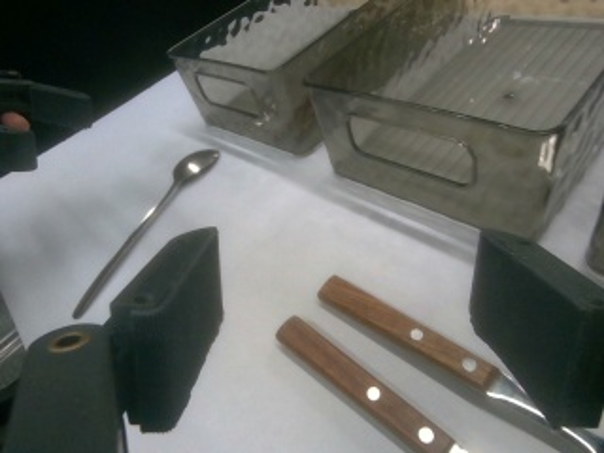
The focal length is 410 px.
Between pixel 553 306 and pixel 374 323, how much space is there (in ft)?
0.458

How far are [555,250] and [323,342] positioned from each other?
13.3 centimetres

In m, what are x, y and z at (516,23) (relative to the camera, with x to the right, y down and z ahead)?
(0.202, -0.192, 0.381)

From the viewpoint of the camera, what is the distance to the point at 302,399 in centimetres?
20.0

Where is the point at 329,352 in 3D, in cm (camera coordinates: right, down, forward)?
(1.4, 6.2, 20.2)

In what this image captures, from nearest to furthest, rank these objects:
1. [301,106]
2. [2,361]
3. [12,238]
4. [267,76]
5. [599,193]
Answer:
[599,193] → [267,76] → [301,106] → [12,238] → [2,361]

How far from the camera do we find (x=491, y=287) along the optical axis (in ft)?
0.287

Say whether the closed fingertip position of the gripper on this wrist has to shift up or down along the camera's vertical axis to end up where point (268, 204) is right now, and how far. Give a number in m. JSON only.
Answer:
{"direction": "up", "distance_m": 0.023}

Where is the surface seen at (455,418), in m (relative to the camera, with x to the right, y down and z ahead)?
(0.066, 0.083, 0.175)

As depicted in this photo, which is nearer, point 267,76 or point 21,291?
point 267,76

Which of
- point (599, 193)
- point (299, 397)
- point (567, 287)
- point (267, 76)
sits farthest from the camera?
point (267, 76)

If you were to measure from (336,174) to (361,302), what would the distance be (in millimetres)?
123

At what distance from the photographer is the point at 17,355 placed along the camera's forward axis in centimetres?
118.8

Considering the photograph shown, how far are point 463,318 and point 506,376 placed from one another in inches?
1.50

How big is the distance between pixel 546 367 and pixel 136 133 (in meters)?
0.459

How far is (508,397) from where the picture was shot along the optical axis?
0.552 feet

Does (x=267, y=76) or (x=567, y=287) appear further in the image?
(x=267, y=76)

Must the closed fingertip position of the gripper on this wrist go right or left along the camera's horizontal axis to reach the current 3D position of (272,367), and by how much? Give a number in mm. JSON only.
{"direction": "left", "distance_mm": 26}

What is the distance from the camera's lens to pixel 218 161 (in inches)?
14.49

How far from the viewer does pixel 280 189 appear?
31.5 cm

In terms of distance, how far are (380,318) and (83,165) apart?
36.8 cm

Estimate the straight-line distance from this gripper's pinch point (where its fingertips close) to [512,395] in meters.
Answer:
0.114

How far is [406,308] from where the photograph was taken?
217 millimetres

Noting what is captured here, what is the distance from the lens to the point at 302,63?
0.292m

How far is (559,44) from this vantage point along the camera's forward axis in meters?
0.338

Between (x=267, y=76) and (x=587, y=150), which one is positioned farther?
(x=267, y=76)

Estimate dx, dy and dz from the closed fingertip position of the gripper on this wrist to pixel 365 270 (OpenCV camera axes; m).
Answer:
(0.027, 0.020, 0.130)
